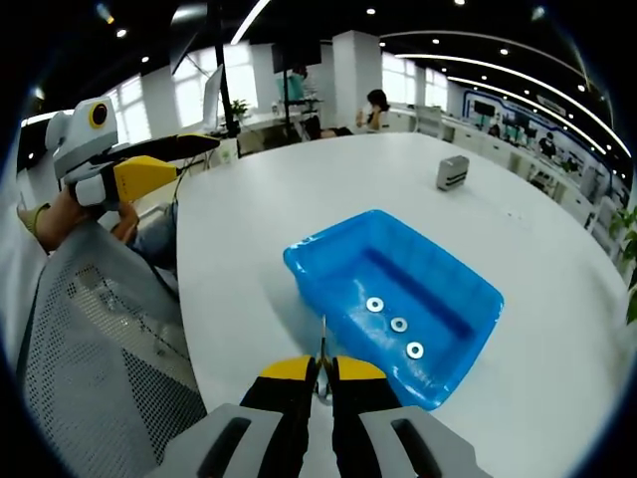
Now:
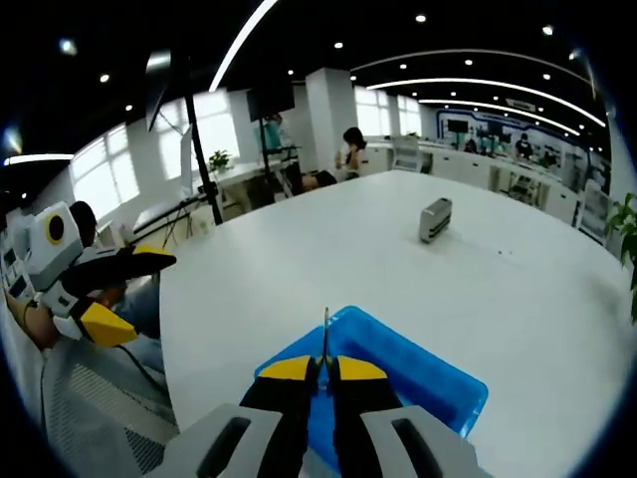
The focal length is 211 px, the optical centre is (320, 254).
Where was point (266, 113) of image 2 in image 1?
[292, 64]
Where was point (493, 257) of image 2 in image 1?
[503, 217]
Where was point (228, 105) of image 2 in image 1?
[250, 57]
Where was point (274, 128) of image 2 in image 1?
[298, 81]
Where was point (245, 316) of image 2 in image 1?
[266, 225]
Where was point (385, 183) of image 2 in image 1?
[406, 141]
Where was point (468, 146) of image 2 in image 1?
[492, 130]
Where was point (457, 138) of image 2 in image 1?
[482, 120]
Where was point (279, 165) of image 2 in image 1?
[299, 117]
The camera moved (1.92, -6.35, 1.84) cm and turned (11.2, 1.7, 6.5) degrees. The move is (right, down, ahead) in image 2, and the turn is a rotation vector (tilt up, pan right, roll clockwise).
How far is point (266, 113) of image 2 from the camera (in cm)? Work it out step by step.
In image 1: (292, 64)
Lens distortion: too large to triangulate
Depth: about 136.5 cm
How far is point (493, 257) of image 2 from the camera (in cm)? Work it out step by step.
In image 1: (503, 217)
Lens distortion: too large to triangulate
Depth: about 31.5 cm
